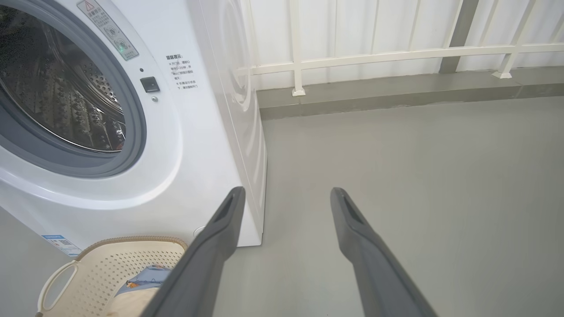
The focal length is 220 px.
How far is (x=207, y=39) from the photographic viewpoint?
0.938 ft

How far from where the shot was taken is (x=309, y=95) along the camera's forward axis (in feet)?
3.62

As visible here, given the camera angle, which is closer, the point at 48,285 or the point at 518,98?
the point at 48,285

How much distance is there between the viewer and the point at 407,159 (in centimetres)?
75.3

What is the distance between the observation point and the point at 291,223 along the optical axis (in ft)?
2.01

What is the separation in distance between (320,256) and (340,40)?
3.133 ft

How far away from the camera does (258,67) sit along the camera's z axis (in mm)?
1026

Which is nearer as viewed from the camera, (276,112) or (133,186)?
(133,186)

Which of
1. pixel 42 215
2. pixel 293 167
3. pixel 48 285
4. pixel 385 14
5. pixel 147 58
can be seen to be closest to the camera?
pixel 147 58

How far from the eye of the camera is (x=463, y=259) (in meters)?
0.48

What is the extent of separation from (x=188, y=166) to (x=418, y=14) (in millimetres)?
1103

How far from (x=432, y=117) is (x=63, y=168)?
47.82 inches

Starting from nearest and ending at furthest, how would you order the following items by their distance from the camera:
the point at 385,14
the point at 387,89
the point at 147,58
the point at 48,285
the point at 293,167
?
the point at 147,58
the point at 48,285
the point at 293,167
the point at 385,14
the point at 387,89

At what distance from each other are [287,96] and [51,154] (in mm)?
899

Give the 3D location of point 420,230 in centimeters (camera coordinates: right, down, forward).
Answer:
(35.5, 17.9, 54.8)

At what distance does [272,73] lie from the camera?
1127 mm

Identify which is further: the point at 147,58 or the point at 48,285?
the point at 48,285

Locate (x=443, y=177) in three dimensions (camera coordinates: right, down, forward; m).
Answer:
(0.505, 0.055, 0.668)

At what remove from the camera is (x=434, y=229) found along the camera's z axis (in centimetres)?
54.5

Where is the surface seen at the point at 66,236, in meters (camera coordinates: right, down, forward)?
(-0.533, 0.191, 0.527)

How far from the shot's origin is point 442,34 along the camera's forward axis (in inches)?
39.10

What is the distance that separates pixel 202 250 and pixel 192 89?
28.0 centimetres

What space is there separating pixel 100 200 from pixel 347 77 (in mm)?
1180
